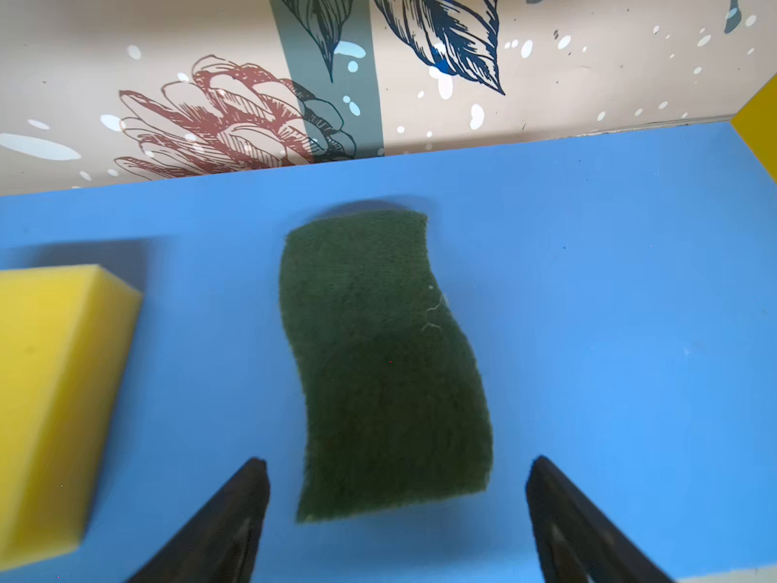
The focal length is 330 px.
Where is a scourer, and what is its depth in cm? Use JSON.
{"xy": [400, 432], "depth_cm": 11.9}
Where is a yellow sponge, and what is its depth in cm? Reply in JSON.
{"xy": [31, 333], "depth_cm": 12.8}
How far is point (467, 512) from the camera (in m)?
0.127
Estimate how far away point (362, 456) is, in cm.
11.6
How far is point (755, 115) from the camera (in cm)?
19.1
